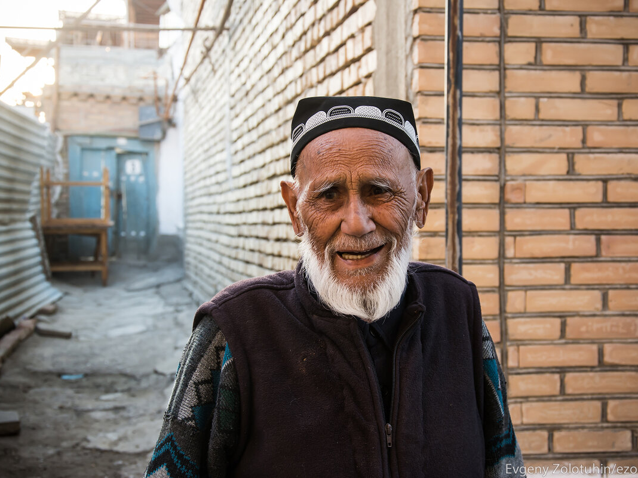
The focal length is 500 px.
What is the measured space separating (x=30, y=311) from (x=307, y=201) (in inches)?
274

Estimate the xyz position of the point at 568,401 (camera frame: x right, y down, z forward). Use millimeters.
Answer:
(1166, 759, 2326)

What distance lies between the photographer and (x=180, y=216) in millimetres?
13452

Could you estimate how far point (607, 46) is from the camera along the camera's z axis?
7.59ft

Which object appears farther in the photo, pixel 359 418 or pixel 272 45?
pixel 272 45

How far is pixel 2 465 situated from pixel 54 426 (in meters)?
0.66

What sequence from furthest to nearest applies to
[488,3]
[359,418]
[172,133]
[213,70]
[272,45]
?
[172,133]
[213,70]
[272,45]
[488,3]
[359,418]

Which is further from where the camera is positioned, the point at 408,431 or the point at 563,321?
the point at 563,321

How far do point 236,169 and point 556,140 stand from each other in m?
3.77

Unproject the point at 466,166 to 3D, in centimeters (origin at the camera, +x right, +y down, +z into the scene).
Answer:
(69, -34, 232)

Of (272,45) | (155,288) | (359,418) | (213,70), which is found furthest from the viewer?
(155,288)

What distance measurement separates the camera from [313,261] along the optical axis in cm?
139

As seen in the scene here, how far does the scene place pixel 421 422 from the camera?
3.93 feet

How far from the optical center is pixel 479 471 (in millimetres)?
1294

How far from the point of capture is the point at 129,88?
13.4 meters

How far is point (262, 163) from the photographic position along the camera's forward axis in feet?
14.6

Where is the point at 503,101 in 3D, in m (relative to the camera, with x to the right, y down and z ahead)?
(0.85, -0.63, 2.31)

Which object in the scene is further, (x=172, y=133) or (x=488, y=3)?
(x=172, y=133)

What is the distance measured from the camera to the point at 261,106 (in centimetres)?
454

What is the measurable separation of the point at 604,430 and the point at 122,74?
1395 cm

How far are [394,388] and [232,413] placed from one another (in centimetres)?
39

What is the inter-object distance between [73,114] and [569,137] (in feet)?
43.9

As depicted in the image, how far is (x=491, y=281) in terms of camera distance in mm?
2329
